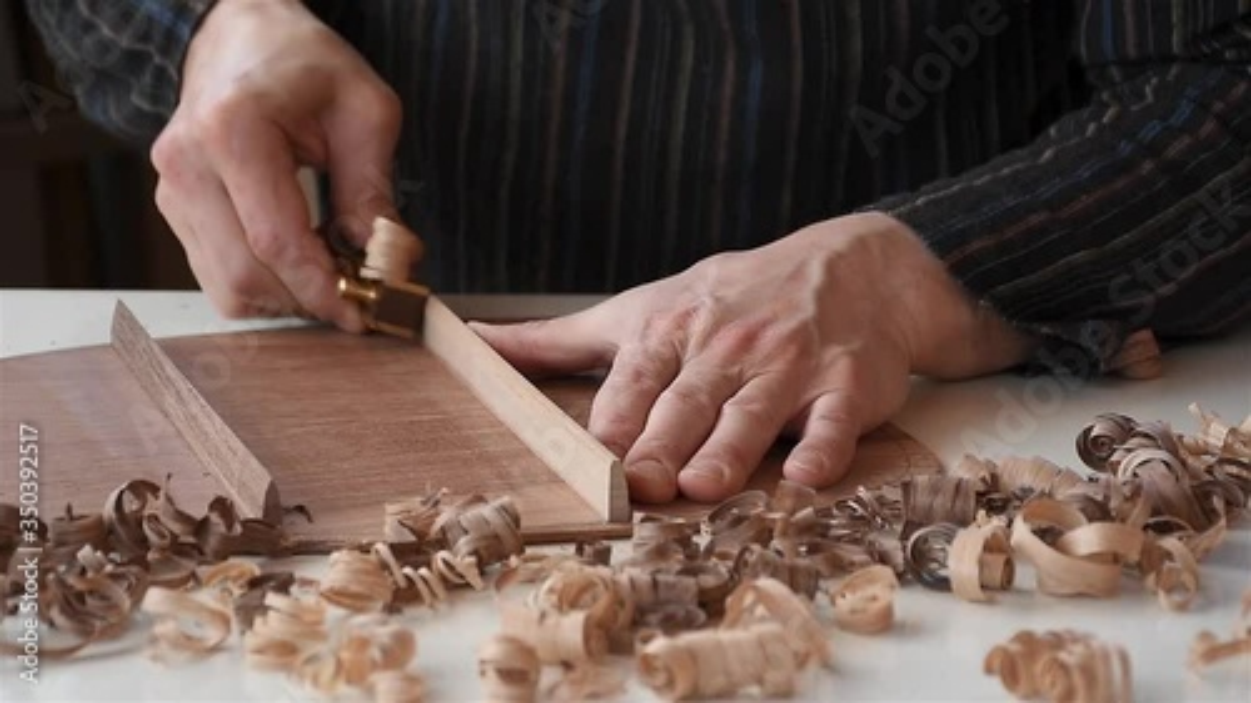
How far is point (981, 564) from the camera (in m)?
0.68
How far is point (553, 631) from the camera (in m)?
0.64
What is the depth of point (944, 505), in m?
0.72
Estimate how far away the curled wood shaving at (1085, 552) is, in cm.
68.4
